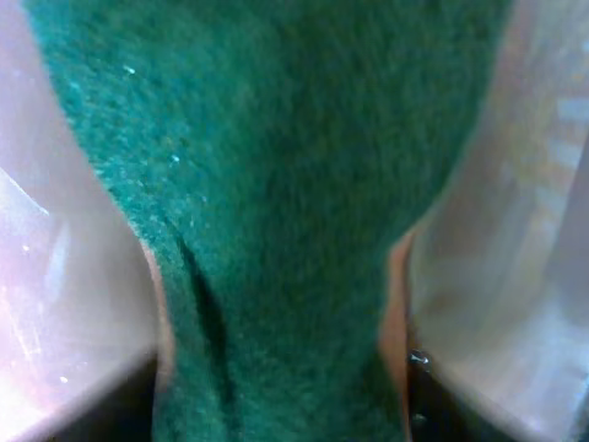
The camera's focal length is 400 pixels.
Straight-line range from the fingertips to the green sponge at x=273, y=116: 5.9 centimeters.
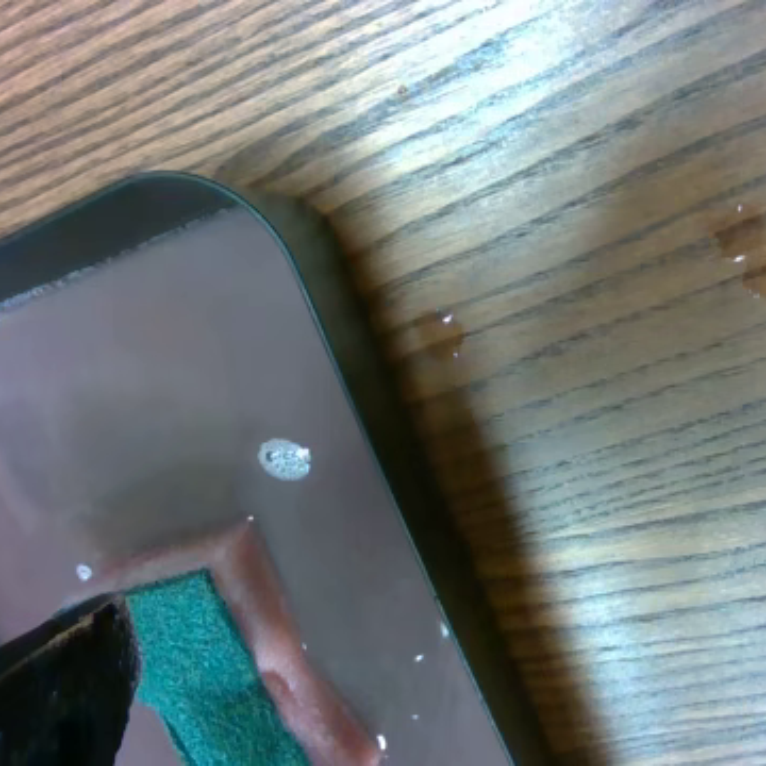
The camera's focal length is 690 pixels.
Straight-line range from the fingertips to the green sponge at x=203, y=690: 14.2 centimeters.
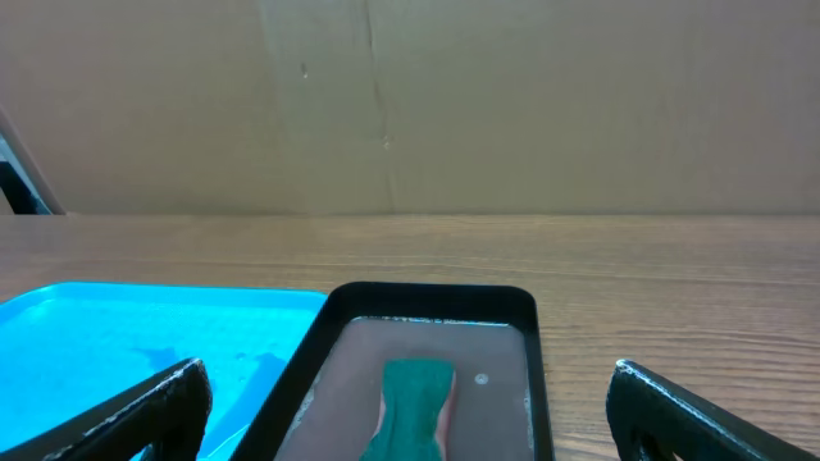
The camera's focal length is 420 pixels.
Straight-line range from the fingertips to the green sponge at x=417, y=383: 23.3 centimeters.
